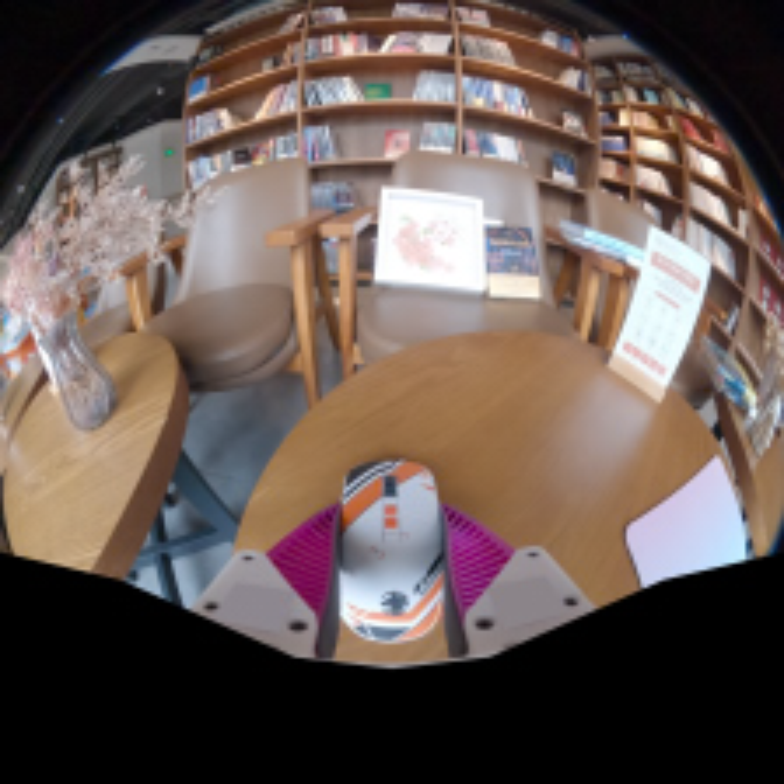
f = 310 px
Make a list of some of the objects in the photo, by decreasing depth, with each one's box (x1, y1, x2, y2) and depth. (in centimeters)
1. dark blue book: [553, 150, 578, 186]; 120.6 cm
2. dark blue book: [480, 133, 500, 158]; 116.6 cm
3. white framed picture: [374, 189, 486, 294]; 72.8 cm
4. dark blue book: [486, 228, 539, 298]; 72.0 cm
5. brown leather chair: [126, 161, 336, 406]; 69.6 cm
6. brown leather chair: [340, 150, 574, 378]; 61.3 cm
7. small round wooden table: [234, 332, 721, 662]; 26.2 cm

